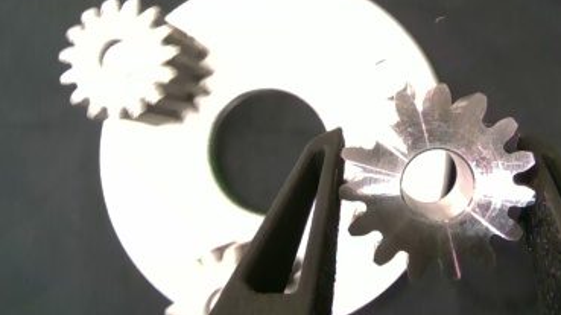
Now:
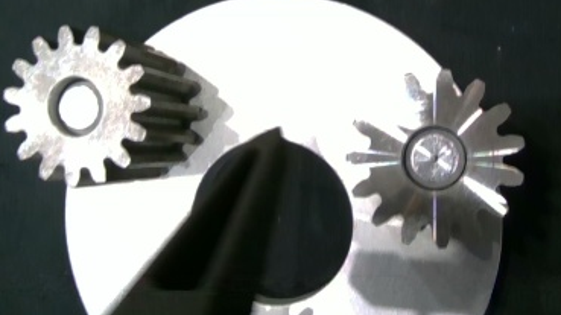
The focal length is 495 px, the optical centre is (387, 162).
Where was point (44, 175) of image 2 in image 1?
[91, 114]
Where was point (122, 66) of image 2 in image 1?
[153, 26]
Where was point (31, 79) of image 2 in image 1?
[81, 41]
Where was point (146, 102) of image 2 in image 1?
[173, 52]
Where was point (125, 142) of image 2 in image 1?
[156, 84]
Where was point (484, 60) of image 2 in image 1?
[429, 27]
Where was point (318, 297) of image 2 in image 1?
hidden
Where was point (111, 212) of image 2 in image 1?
[141, 152]
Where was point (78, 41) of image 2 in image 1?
[119, 10]
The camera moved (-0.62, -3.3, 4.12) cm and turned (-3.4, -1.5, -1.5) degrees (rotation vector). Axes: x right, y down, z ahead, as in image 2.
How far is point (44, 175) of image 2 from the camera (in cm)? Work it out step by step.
Same point in image 1: (91, 114)
Lens distortion: small
Corrected for the turn = (91, 114) rotated by (3.4, 1.5, 1.5) degrees = (108, 78)
Shift in y = 78 − 175 = -97 px
Pixels from centre = 78 − 162 = -84 px
Depth = (focal length × move down − pixels from centre × move ahead) / shift = (495 × (-3.3) − (-84) × 4.12) / (-97) = (-1633.5 − (-346.08)) / (-97) = -1287.42 / (-97) = 13.3 cm
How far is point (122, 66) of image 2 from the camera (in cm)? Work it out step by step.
Same point in image 1: (153, 26)
Lens distortion: small
Corrected for the turn = (153, 26) rotated by (3.4, 1.5, 1.5) degrees = (169, -10)
Shift in y = -10 − 66 = -76 px
Pixels from centre = -10 − 162 = -172 px
Depth = (focal length × move down − pixels from centre × move ahead) / shift = (495 × (-3.3) − (-172) × 4.12) / (-76) = (-1633.5 − (-708.64)) / (-76) = -924.86 / (-76) = 12.2 cm
